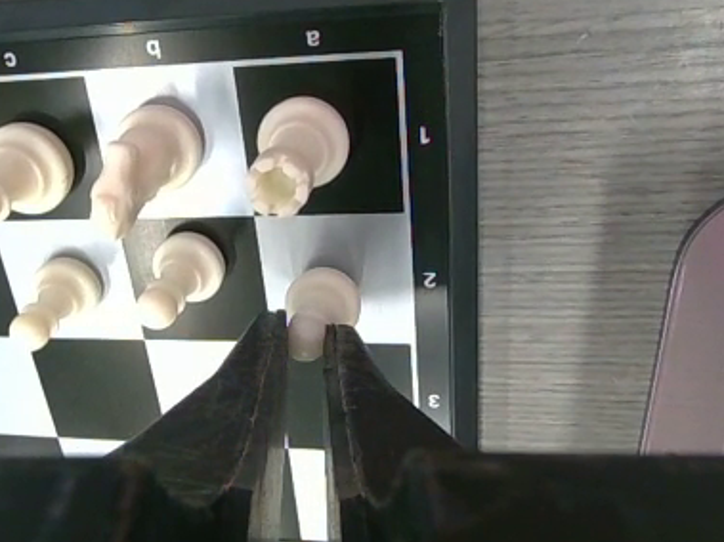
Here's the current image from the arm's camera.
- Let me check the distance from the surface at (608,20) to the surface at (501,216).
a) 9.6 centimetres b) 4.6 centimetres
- b
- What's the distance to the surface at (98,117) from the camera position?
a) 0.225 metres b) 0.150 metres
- b
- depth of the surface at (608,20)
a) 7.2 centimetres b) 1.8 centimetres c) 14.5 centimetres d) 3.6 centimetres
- c
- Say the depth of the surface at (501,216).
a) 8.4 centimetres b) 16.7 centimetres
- b
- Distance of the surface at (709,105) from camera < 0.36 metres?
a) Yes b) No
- a
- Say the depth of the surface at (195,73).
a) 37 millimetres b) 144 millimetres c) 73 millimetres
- b
